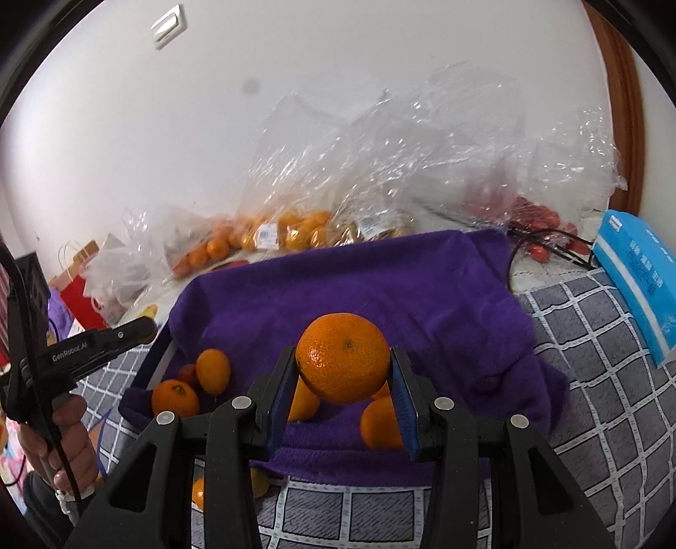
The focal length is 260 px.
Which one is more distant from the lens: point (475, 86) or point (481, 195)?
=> Point (481, 195)
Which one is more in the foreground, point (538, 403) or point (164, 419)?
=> Point (164, 419)
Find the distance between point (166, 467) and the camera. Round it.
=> 0.04 m
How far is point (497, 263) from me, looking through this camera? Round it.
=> 0.23 m
